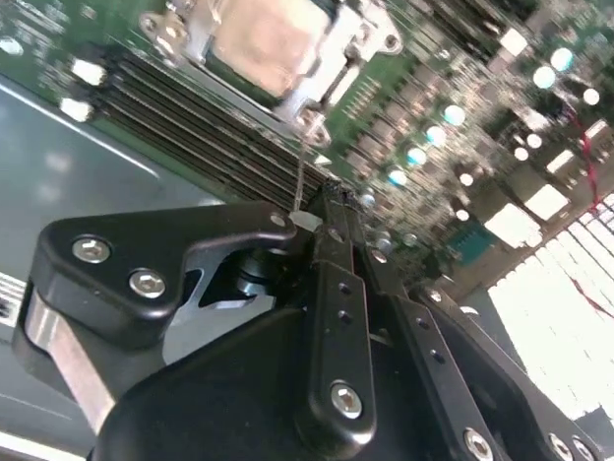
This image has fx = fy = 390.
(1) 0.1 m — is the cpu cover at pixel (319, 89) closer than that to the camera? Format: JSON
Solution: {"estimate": false}
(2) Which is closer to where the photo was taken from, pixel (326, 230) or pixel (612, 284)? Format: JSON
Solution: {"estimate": "pixel (326, 230)"}
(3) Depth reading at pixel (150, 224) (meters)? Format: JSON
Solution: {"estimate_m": 0.083}
